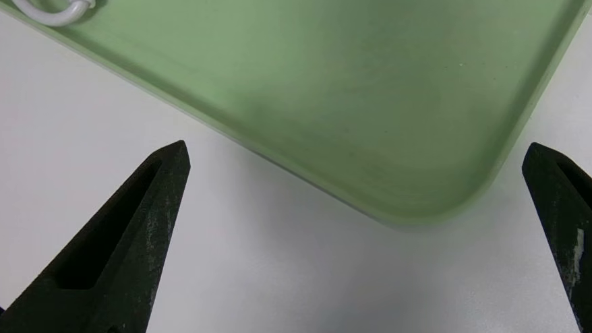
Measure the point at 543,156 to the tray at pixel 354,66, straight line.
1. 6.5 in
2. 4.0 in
2. 4.0 in
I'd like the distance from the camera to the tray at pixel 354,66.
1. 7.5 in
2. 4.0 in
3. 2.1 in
1. 7.5 in
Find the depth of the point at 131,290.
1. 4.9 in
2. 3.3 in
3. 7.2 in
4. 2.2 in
2. 3.3 in
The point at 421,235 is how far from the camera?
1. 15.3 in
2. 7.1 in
2. 7.1 in
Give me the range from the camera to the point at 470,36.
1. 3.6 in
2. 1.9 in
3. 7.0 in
3. 7.0 in
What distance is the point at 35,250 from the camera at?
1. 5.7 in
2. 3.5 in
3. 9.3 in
3. 9.3 in
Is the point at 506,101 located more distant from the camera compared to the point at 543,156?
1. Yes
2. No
1. Yes
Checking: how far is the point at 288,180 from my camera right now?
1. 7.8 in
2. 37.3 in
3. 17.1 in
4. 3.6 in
1. 7.8 in
